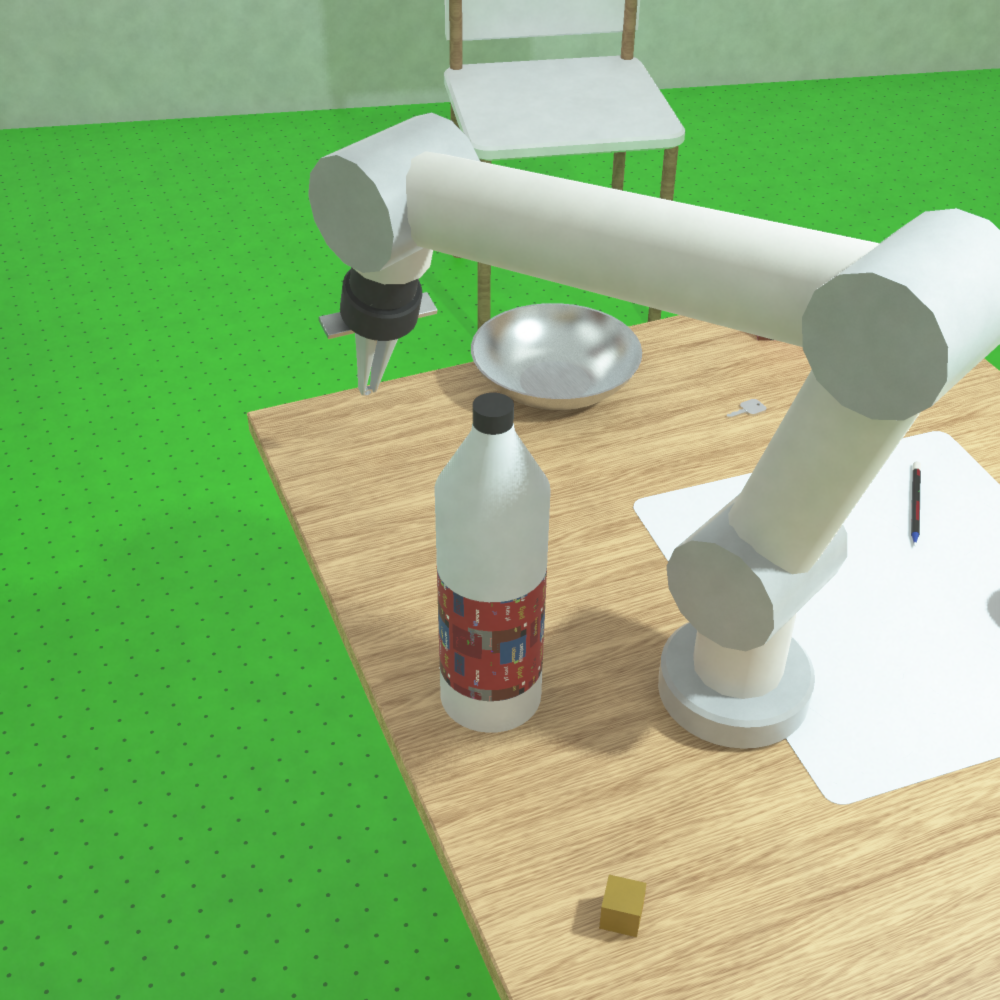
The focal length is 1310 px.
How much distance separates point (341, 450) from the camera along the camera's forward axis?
1.402m

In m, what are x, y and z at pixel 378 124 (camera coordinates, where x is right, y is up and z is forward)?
(-0.342, 1.057, 3.685)

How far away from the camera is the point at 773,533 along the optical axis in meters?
0.964

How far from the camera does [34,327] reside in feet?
9.430

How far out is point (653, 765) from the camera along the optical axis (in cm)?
108.5

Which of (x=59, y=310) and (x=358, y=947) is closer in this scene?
(x=358, y=947)

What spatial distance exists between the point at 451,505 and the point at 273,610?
1309mm

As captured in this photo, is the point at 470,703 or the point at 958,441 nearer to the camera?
the point at 470,703

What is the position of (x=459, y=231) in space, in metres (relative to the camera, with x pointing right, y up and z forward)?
(-0.031, 0.208, 1.012)

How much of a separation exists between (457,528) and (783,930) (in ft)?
1.257

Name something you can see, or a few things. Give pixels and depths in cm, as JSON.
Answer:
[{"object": "pen", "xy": [916, 501], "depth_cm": 133.2}, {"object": "block", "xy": [622, 905], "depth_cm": 95.2}]

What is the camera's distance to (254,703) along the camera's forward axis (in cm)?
205.9

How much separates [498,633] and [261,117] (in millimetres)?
3010

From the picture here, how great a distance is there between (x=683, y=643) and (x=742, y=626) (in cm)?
13.5

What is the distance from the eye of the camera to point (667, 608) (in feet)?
4.019

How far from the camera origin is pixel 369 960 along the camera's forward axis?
1725mm

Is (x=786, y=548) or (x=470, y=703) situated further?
(x=470, y=703)

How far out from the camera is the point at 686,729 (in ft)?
3.630
